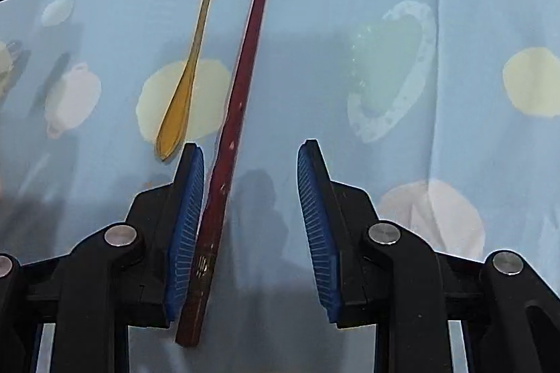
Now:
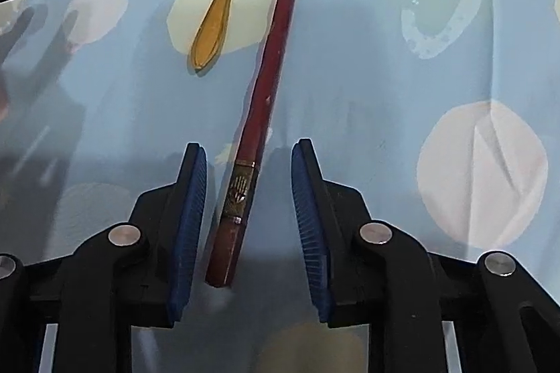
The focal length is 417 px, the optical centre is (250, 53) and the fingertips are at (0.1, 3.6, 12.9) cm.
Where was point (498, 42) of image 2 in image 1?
[441, 120]
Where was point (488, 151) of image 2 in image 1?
[425, 227]
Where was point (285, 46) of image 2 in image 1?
[239, 135]
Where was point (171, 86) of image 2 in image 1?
[141, 173]
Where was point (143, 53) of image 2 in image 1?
[116, 140]
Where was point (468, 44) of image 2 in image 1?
[411, 123]
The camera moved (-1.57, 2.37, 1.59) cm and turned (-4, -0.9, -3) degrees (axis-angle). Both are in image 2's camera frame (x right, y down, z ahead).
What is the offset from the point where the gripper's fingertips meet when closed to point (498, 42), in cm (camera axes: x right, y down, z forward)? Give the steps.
In image 1: (441, 120)
Lens distortion: too large to triangulate
Estimated depth ≈ 13.4 cm
Right of the camera ≈ 9.2 cm
Down from the camera ≈ -0.4 cm
From the fingertips = (right, down, depth) - fingertips = (9.2, -0.4, 13.4) - (0.1, 3.6, 12.9) = (9.1, -4.0, 0.5) cm
Between the fingers? no
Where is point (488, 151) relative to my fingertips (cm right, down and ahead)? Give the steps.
In image 1: (425, 227)
Lens distortion: too large to triangulate
Estimated depth ≈ 11.5 cm
Right of the camera ≈ 7.6 cm
Down from the camera ≈ 3.1 cm
From the fingertips = (right, down, depth) - fingertips = (7.6, 3.1, 11.5) - (0.1, 3.6, 12.9) = (7.5, -0.5, -1.4) cm
Between the fingers? no
